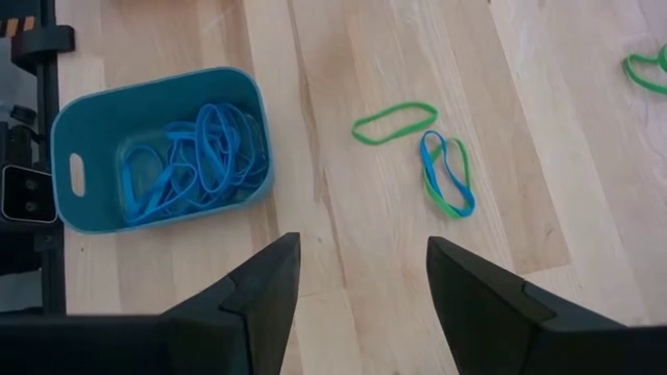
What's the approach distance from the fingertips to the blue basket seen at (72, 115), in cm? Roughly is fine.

15 cm

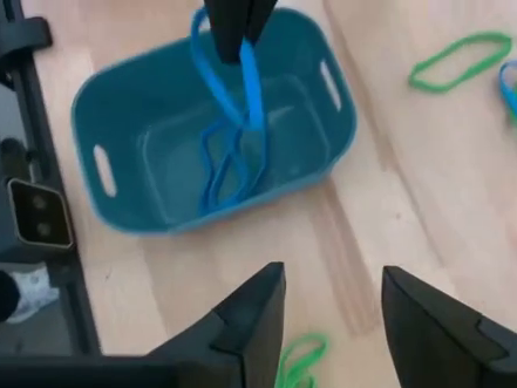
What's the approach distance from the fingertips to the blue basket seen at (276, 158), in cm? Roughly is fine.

17 cm

